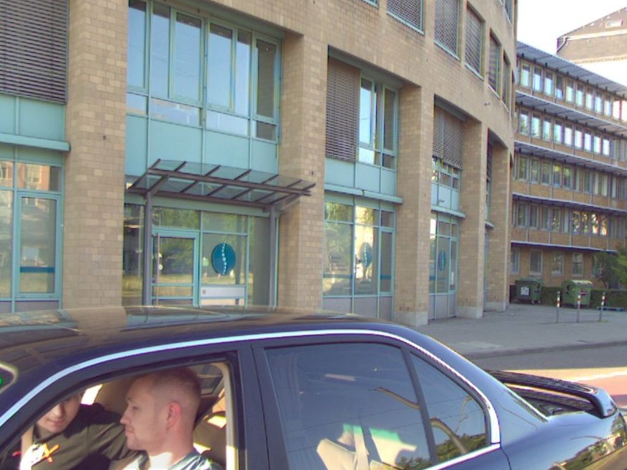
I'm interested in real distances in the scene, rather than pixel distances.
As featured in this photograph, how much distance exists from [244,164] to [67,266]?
4.97m

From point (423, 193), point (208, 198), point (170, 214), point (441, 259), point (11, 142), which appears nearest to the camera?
point (11, 142)

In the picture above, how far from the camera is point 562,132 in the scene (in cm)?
5342

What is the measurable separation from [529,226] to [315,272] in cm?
3607

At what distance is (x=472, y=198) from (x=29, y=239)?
17042mm

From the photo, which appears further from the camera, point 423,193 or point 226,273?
point 423,193

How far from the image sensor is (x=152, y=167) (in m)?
13.1

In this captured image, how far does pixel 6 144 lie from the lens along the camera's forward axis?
495 inches

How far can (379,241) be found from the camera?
20555 mm

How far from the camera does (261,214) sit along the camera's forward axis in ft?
54.7

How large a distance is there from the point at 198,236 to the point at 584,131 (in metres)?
46.7

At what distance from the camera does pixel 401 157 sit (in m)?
21.4

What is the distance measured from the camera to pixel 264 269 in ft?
54.9

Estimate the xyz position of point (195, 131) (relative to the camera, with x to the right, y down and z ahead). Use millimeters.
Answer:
(-2541, -2131, 15357)

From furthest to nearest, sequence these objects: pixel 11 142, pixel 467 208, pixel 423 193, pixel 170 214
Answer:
pixel 467 208
pixel 423 193
pixel 170 214
pixel 11 142

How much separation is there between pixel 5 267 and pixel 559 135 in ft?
163

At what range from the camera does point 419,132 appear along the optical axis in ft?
69.4

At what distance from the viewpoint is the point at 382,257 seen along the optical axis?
2079 cm

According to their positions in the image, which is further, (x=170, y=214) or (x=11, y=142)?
(x=170, y=214)

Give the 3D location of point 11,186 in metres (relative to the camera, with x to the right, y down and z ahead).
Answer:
(-6.61, -1.03, 15.41)

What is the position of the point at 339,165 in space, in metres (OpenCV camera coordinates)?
(0.66, -1.74, 18.99)

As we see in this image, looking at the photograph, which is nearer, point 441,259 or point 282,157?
point 282,157

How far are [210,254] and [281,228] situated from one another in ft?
6.89
